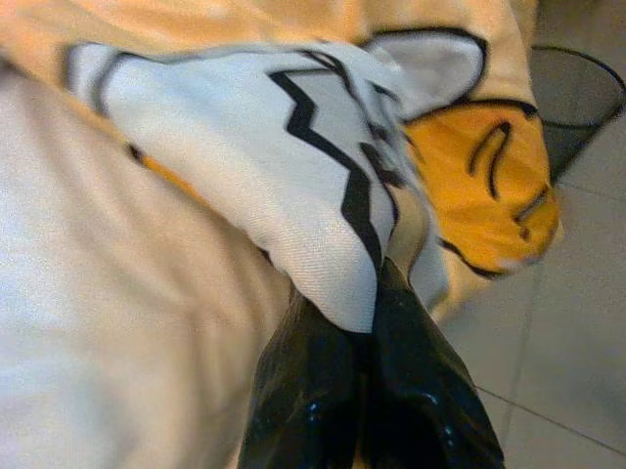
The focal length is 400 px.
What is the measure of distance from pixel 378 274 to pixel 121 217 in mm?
112

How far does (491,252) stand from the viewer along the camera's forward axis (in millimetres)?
273

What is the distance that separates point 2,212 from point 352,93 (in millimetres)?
139

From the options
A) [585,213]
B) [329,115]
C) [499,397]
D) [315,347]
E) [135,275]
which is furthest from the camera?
[585,213]

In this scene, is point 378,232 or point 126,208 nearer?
point 378,232

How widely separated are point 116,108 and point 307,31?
5.64 inches

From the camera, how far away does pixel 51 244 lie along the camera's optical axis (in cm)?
14.8

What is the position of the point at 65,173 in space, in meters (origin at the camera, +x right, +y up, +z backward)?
(-0.094, 0.023, -0.148)

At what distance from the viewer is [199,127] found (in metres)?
0.083

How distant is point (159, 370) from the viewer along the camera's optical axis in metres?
0.146

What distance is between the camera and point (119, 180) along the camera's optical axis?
0.487ft

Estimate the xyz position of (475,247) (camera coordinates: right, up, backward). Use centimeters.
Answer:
(10.9, -0.9, -27.2)

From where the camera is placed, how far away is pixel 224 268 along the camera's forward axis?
153mm

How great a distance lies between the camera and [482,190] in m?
0.271

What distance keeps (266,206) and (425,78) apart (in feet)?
0.668

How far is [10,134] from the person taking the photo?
153 mm

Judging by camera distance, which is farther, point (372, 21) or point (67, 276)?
point (372, 21)

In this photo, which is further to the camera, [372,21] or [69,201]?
[372,21]

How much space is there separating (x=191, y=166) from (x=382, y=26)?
182 millimetres

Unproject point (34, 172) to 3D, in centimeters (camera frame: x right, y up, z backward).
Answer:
(-10.9, 2.4, -15.3)

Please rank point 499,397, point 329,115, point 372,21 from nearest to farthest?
point 329,115 → point 372,21 → point 499,397

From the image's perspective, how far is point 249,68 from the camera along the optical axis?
0.339 ft

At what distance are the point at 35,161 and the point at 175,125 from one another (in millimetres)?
104
